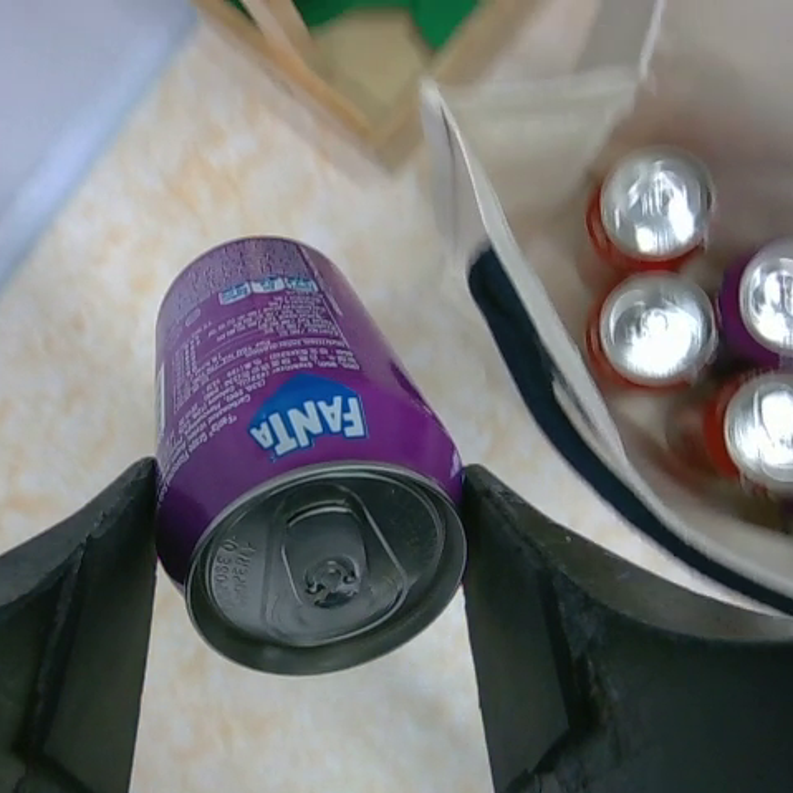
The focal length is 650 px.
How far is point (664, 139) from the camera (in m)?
0.370
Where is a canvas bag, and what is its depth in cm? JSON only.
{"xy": [724, 81], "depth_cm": 30.7}
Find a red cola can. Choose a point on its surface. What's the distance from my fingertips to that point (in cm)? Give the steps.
Where the fingertips would meet: pixel (315, 481), depth ~ 14.9 cm
Red cola can: pixel (651, 207), depth ~ 33.5 cm
Forward = object depth - fingertip depth = 33.5 - 14.9 = 18.6 cm
Right of the fingertips ~ 17.7 cm
Down from the fingertips ~ -11.9 cm
Distance = sqrt(forward**2 + right**2 + down**2) = sqrt(18.6**2 + 17.7**2 + (-11.9)**2) = 28.3 cm
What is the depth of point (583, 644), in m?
0.072
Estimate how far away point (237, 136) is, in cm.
54.6
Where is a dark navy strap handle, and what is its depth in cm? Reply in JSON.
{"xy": [514, 331], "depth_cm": 24.3}
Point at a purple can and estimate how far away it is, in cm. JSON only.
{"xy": [312, 537], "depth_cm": 11.9}
